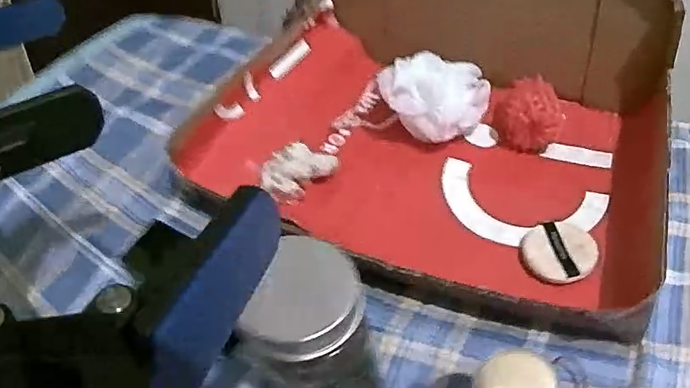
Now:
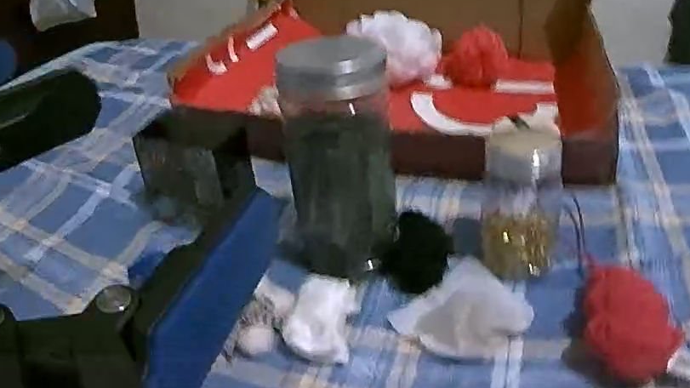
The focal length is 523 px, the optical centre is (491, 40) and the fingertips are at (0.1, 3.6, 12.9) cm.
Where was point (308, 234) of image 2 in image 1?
out of view
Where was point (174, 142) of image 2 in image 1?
[159, 257]
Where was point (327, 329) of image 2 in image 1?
out of view
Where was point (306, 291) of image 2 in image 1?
out of view
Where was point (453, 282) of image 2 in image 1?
out of view
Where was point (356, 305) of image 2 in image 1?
out of view
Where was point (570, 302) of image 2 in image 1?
out of view
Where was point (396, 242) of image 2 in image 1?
out of view
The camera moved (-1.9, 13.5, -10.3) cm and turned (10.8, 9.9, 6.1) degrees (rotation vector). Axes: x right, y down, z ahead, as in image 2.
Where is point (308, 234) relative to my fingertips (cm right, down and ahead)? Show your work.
Match in image 1: out of view, so can't triangulate
Estimated depth: about 25.7 cm
Right of the camera: about -9.9 cm
Down from the camera: about 10.5 cm
From the fingertips = (right, down, depth) - fingertips = (-9.9, 10.5, 25.7) - (0.1, 3.6, 12.9) = (-10.0, 6.9, 12.8) cm
Is that point where the fingertips would close? no
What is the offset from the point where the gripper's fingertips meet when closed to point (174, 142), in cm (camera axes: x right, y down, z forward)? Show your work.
Match in image 1: (159, 257)
Lens distortion: too large to triangulate
Estimated depth: about 26.7 cm
Right of the camera: about -19.0 cm
Down from the camera: about 6.1 cm
From the fingertips = (right, down, depth) - fingertips = (-19.0, 6.1, 26.7) - (0.1, 3.6, 12.9) = (-19.1, 2.5, 13.8) cm
Is that point where the fingertips would close? no
